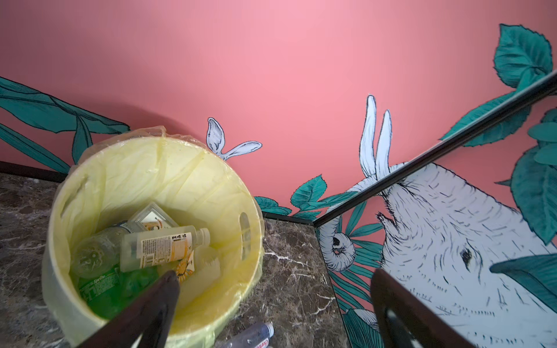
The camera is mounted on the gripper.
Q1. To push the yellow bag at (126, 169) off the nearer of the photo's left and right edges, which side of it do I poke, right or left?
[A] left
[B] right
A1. B

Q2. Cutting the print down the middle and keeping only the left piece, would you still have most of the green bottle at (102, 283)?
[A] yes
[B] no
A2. A

